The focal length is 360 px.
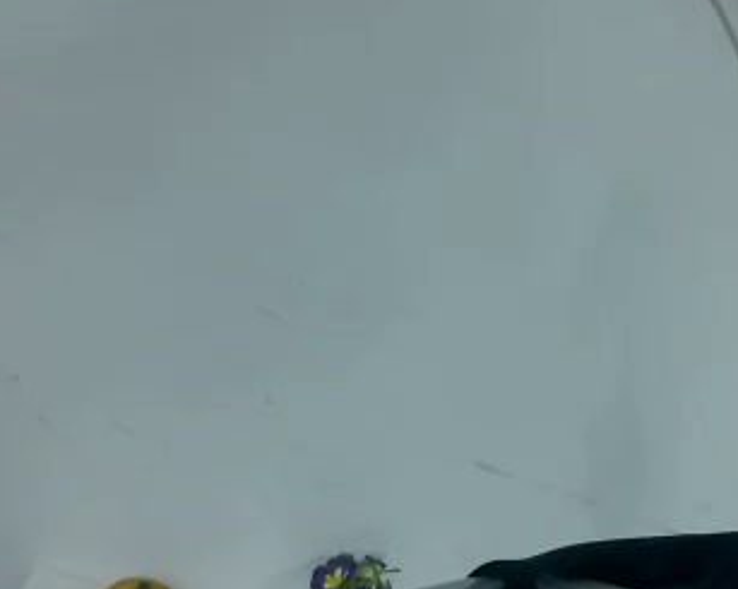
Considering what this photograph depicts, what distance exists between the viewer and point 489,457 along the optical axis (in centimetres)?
44.7

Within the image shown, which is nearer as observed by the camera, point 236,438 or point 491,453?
point 236,438

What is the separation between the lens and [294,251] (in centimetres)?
38.8

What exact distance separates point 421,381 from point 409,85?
33.4cm

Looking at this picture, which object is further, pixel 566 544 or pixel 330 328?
pixel 566 544

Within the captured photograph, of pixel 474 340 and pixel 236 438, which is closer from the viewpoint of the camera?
pixel 236 438

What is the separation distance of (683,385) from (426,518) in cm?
62.8

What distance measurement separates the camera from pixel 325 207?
39.3 centimetres

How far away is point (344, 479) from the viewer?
0.402 meters

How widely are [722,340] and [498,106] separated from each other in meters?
0.760

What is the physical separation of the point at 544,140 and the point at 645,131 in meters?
0.236

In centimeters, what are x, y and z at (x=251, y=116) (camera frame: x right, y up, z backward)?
(-12.0, 17.2, -37.5)

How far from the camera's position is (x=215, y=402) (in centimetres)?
37.2

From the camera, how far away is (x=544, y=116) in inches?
17.71

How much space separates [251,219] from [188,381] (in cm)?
16.2

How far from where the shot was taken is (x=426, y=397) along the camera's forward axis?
16.69 inches

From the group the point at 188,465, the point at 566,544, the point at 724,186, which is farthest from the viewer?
the point at 724,186

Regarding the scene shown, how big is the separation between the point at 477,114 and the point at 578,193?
18.0 centimetres

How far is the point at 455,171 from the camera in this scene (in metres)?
0.424

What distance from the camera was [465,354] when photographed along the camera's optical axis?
433 mm

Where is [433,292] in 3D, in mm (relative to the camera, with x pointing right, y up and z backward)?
(72, 4, -422)

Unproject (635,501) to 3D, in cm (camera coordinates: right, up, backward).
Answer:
(55.0, -43.0, -54.1)

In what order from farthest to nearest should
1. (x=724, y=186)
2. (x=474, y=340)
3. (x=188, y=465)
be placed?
(x=724, y=186) > (x=474, y=340) > (x=188, y=465)
